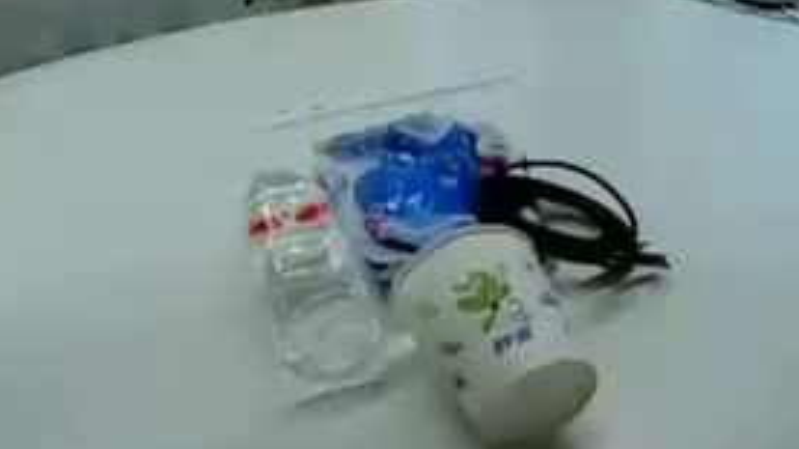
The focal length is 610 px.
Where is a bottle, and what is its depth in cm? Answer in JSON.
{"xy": [325, 314], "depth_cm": 32.6}
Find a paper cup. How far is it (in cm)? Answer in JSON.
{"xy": [482, 308], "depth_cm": 24.4}
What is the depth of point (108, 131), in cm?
59.6
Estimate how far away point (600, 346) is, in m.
0.30
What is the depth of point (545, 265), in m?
0.35
